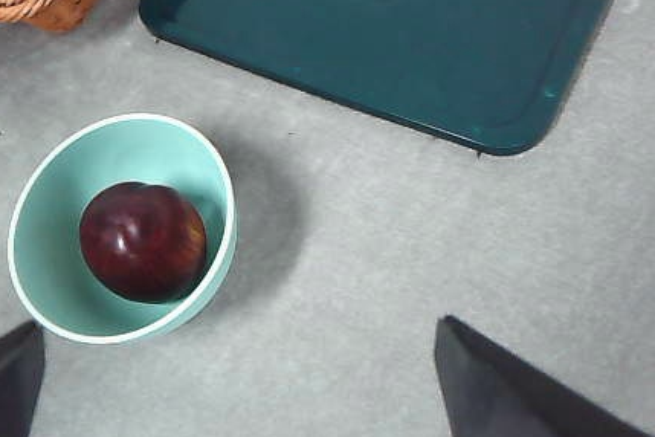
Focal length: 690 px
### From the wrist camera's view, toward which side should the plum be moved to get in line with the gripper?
Right.

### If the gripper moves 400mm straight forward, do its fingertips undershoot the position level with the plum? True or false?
False.

